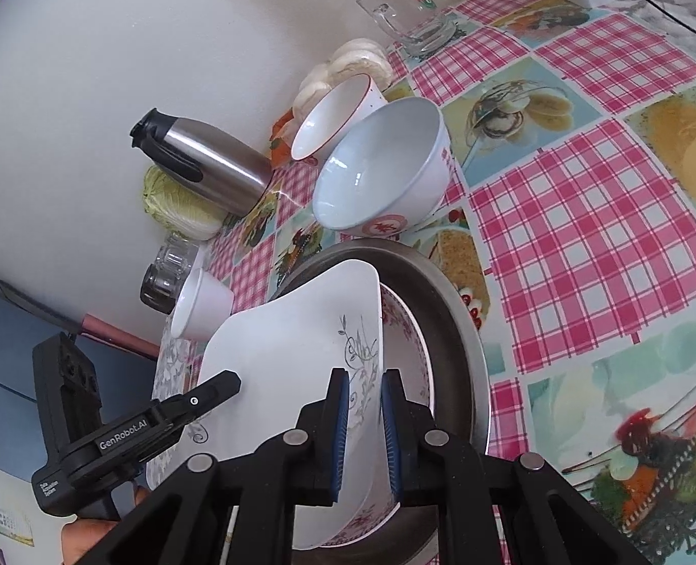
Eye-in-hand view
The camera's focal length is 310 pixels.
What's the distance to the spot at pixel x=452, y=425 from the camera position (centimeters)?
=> ~11.6 centimetres
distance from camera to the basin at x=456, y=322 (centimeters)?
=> ~13.2 centimetres
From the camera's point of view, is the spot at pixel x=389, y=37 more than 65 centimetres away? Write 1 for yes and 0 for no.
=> 0
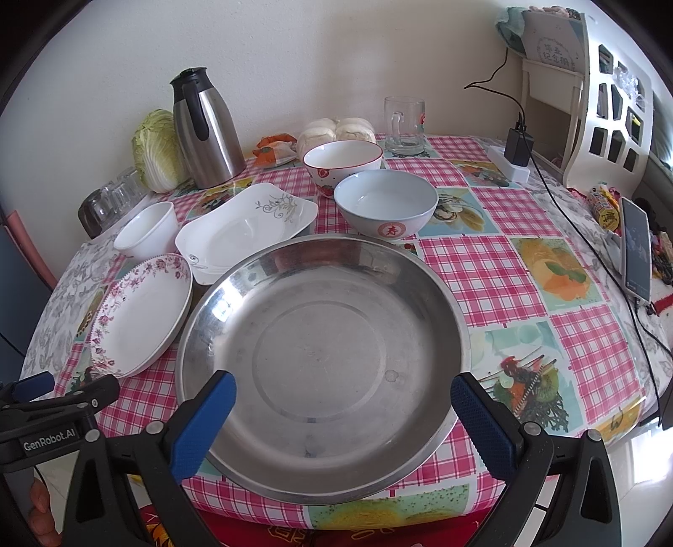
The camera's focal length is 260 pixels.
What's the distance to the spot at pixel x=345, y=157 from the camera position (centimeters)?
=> ~37.5 centimetres
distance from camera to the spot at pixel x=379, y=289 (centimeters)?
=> ~24.4 centimetres
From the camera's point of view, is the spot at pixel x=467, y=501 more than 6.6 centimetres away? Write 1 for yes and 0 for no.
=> 1
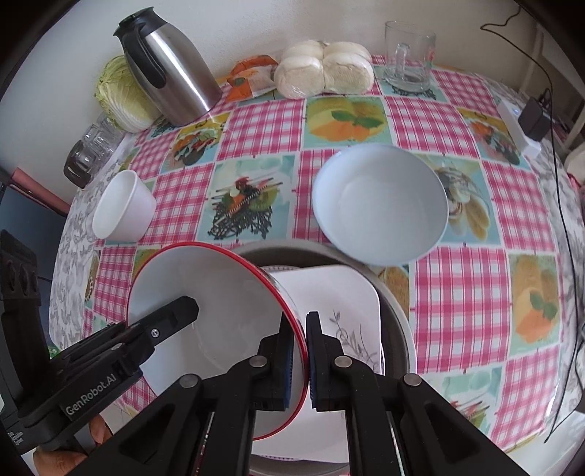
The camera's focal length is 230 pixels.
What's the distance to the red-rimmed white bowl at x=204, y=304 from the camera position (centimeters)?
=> ~15.0 centimetres
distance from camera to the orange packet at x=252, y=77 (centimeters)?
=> ~28.1 centimetres
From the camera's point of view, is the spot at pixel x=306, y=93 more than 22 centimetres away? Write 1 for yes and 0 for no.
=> 1
